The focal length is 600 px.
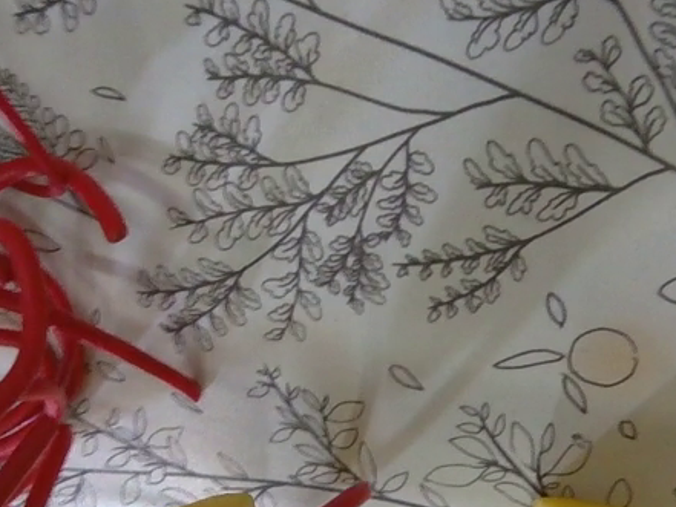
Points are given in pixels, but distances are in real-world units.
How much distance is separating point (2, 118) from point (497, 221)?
0.074 m

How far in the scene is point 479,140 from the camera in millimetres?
75

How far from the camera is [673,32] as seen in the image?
0.216 feet

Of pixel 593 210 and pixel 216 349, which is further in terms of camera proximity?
pixel 216 349

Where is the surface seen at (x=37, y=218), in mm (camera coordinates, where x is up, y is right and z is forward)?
(5, -46, 97)

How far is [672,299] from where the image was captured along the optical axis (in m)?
0.073

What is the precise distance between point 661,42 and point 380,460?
6.9 centimetres

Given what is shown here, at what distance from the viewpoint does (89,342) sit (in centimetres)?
9.7

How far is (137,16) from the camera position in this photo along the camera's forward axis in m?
0.083

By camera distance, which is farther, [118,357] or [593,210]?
[118,357]

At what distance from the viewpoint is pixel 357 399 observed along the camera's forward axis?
9.0 centimetres

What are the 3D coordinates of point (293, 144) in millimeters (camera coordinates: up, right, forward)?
(14, -6, 82)

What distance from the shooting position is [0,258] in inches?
3.89

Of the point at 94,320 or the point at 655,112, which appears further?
the point at 94,320

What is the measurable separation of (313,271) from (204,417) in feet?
0.108

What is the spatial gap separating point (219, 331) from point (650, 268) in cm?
6.2

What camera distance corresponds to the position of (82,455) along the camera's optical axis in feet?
0.357

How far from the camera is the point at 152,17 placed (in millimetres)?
83

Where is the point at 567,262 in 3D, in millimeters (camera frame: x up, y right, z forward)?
(-1, 30, 76)

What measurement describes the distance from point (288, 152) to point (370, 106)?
1.3cm

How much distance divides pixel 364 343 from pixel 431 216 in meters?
0.022
